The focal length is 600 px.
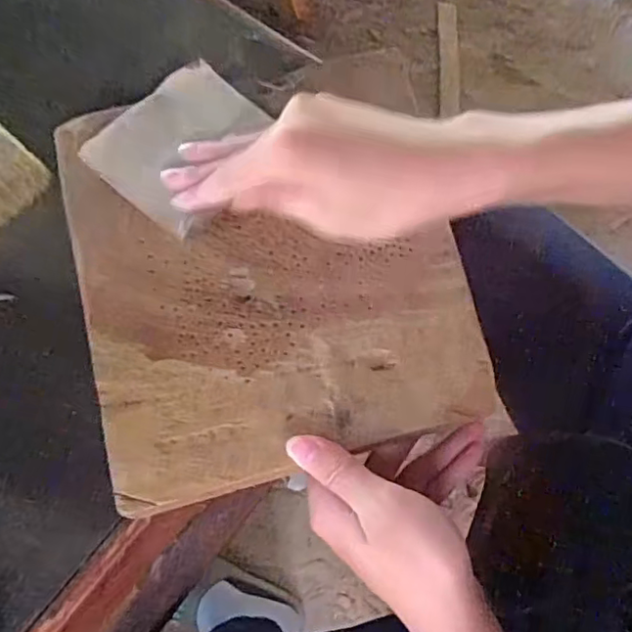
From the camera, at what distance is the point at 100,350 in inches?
14.30

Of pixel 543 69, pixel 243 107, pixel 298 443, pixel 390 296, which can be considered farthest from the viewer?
pixel 543 69

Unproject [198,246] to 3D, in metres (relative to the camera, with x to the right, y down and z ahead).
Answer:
(-0.068, -0.040, 0.385)

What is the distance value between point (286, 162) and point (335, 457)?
0.158 metres

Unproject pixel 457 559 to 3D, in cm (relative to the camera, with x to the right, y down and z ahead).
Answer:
(7.1, 12.1, 28.3)

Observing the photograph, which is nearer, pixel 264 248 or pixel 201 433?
pixel 201 433

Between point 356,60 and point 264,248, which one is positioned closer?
point 264,248

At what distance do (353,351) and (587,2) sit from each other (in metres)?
1.357

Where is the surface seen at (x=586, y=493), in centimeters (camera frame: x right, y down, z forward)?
(19.7, 12.9, 40.7)

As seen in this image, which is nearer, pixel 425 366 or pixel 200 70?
pixel 425 366

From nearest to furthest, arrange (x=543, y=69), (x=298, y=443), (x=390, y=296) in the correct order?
(x=298, y=443) < (x=390, y=296) < (x=543, y=69)

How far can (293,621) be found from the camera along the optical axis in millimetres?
888

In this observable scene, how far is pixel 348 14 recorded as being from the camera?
4.408ft

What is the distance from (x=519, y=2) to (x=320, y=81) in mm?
500

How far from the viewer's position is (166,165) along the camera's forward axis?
0.403m

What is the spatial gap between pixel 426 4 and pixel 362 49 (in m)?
0.194

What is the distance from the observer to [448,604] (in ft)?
0.906

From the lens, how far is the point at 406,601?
0.954ft

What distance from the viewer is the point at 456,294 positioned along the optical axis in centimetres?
36.0

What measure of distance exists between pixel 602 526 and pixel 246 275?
0.973 feet

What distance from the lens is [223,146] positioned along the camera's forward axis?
0.393 meters

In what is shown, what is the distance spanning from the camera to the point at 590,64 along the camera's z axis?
1311 millimetres

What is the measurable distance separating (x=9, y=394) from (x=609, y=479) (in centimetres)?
39.8
